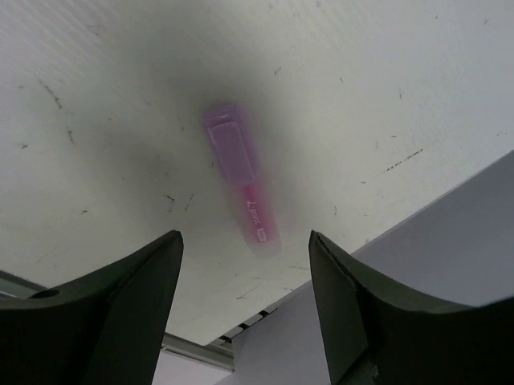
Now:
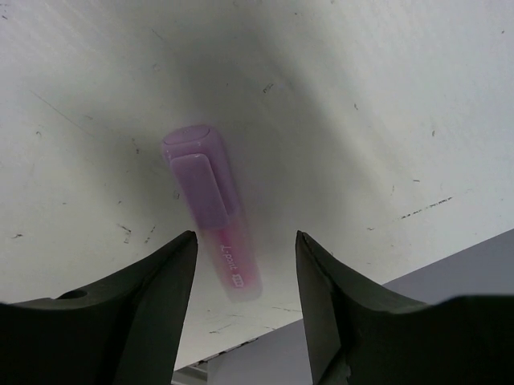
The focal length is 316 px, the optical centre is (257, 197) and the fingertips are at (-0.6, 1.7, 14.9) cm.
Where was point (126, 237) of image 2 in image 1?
[170, 206]
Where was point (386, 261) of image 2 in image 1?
[380, 212]
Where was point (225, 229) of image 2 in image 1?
[251, 185]
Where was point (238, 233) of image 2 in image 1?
[260, 190]
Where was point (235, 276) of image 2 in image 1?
[259, 230]
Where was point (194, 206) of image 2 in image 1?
[227, 166]
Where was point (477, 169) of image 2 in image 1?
[438, 123]
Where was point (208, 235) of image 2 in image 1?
[237, 192]
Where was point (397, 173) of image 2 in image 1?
[377, 131]
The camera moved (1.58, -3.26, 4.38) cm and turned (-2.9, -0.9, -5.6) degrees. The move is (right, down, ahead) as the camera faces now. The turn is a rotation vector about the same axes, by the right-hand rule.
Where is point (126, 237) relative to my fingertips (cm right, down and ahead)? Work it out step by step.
In image 1: (170, 206)
Lens distortion: small
With the camera's turn undone = (170, 206) rotated by (2.9, 0.9, 5.6) degrees = (176, 182)
Disparity in y = 182 - 237 = -55 px
Pixels from centre = 182 - 197 = -15 px
Depth = (focal length * move down - pixels from centre * move ahead) / disparity = (316 * (-3.26) - (-15) * 4.38) / (-55) = (-1030.16 - (-65.7)) / (-55) = -964.46 / (-55) = 17.5 cm
Right of the camera = (x - centre x) * depth / focal length = (126 - 257) * 17.5 / 316 = -7.3 cm
Down from the camera = (y - centre y) * depth / focal length = (237 - 197) * 17.5 / 316 = 2.2 cm
From the fingertips = (right, down, depth) - fingertips = (-7.3, 2.2, 17.5) - (-0.6, 1.7, 14.9) = (-6.7, 0.5, 2.6) cm
Between the fingers? no
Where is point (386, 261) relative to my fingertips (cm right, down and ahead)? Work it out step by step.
In image 1: (380, 212)
Lens distortion: small
With the camera's turn undone = (380, 212) rotated by (2.9, 0.9, 5.6) degrees = (384, 208)
Disparity in y = 208 - 261 = -53 px
Pixels from centre = 208 - 197 = 11 px
Depth = (focal length * move down - pixels from centre * move ahead) / disparity = (316 * (-3.26) - 11 * 4.38) / (-53) = (-1030.16 - 48.18) / (-53) = -1078.34 / (-53) = 20.3 cm
Right of the camera = (x - centre x) * depth / focal length = (386 - 257) * 20.3 / 316 = 8.3 cm
Down from the camera = (y - centre y) * depth / focal length = (261 - 197) * 20.3 / 316 = 4.1 cm
From the fingertips = (right, down, depth) - fingertips = (8.3, 4.1, 20.3) - (-0.6, 1.7, 14.9) = (8.9, 2.4, 5.4) cm
Between the fingers? no
